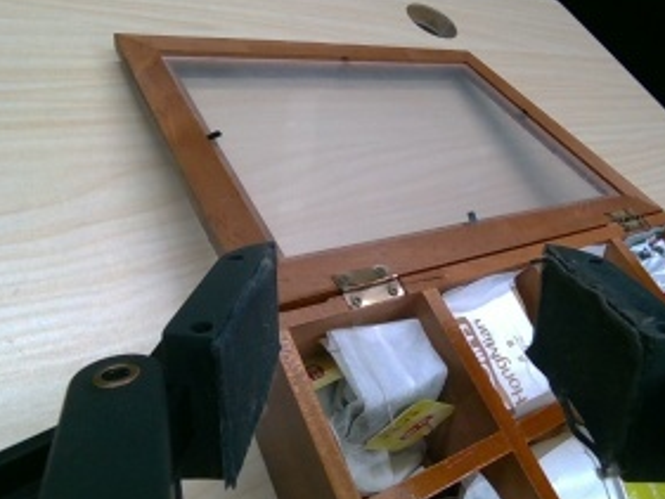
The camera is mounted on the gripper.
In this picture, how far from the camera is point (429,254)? ~0.208 m
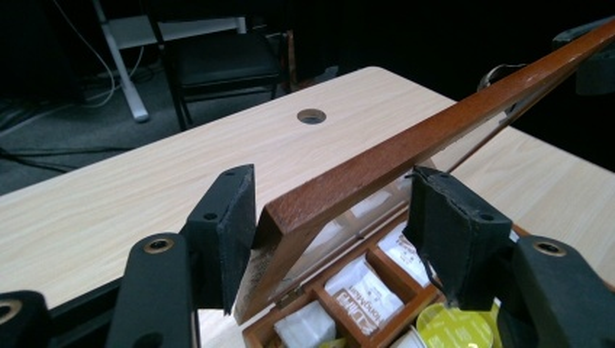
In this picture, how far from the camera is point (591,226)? ~0.369 m
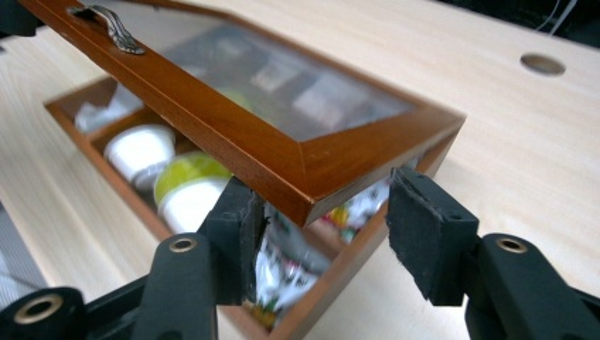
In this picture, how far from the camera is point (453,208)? ~0.071 m
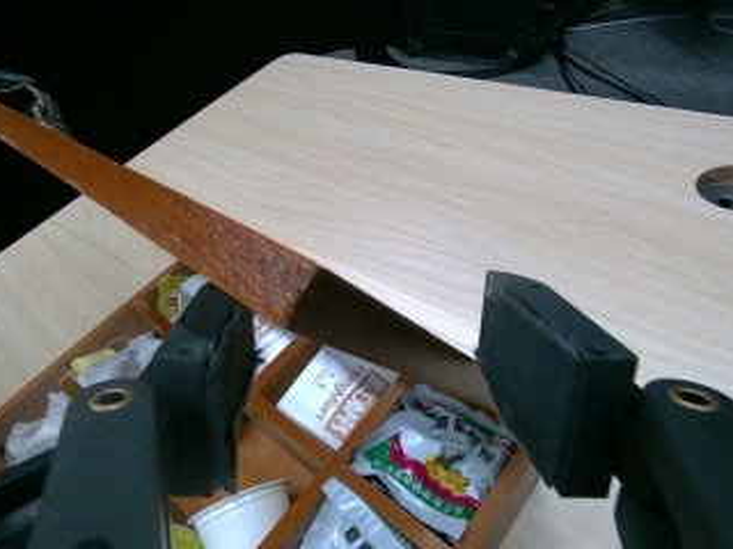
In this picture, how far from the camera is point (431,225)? ~0.395 m
